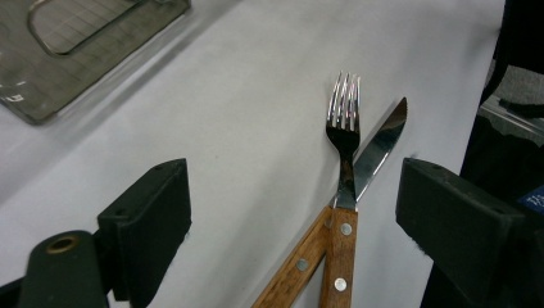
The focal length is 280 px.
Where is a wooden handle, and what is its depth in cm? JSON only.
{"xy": [289, 280], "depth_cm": 14.0}
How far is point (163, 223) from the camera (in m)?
0.079
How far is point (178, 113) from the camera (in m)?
0.187
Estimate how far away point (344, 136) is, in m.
0.189
